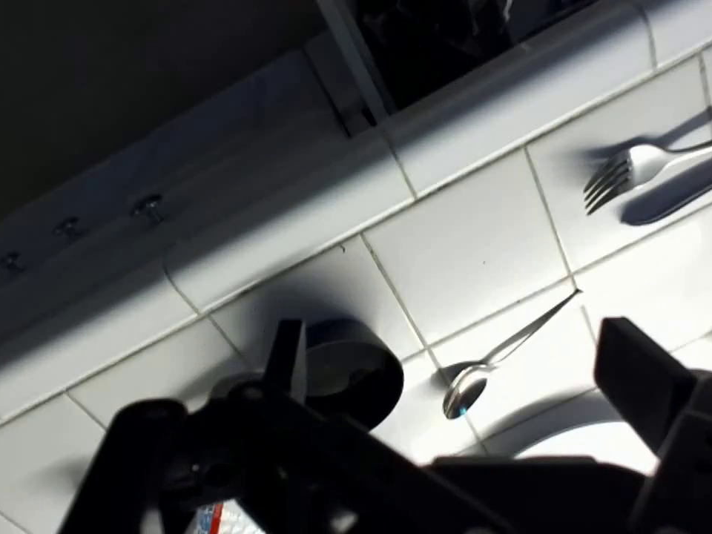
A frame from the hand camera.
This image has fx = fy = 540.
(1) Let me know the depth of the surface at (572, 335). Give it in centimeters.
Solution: roughly 40.8 centimeters
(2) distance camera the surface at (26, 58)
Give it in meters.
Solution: roughly 0.998 meters
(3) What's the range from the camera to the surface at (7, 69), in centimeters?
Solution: roughly 100.1 centimeters
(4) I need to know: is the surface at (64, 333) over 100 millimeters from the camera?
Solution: yes
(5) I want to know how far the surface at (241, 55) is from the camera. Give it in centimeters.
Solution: roughly 103.3 centimeters
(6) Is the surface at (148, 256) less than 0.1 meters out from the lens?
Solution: no
